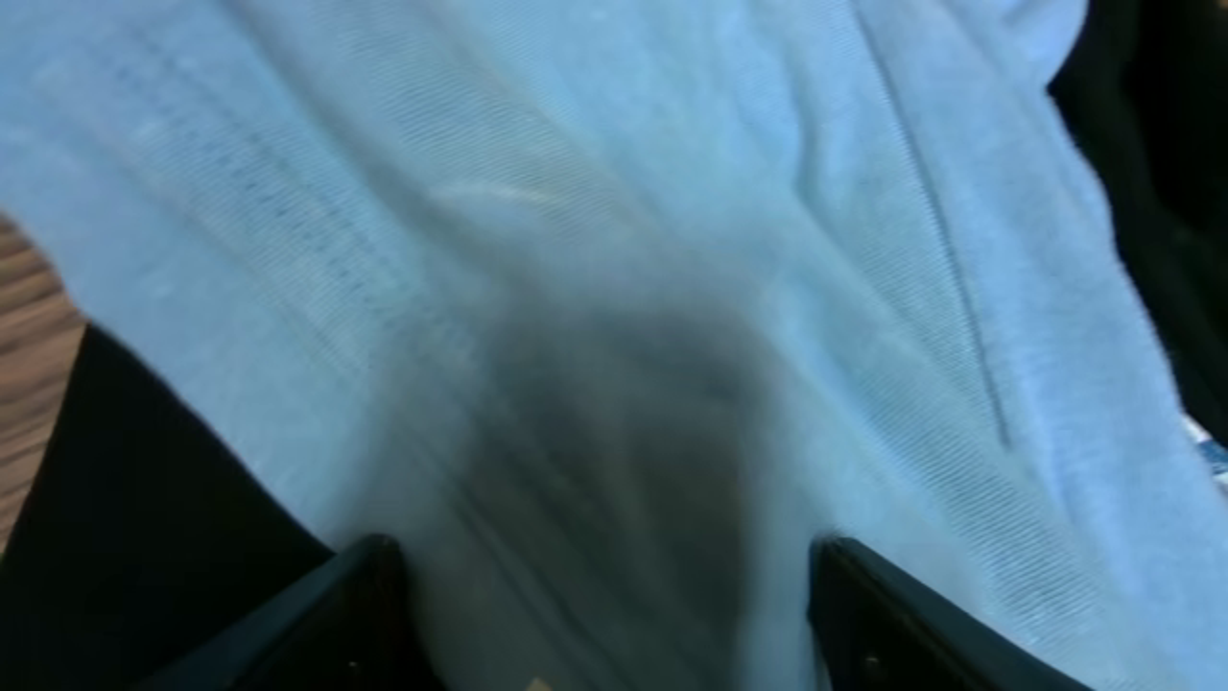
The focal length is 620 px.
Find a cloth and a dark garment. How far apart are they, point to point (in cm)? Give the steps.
Cloth: pixel (624, 294), depth ≈ 10.3 cm
Dark garment: pixel (1140, 85), depth ≈ 14.5 cm
Gap in the image plane ≈ 13.3 cm
Depth gap = 14.5 − 10.3 = 4.2 cm
Total distance = √(gap in the image plane² + depth gap²) = √(13.3² + 4.2²) = 13.9 cm
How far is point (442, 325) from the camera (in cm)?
10.0
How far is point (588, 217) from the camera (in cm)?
10.5
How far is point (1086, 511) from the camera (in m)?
0.106
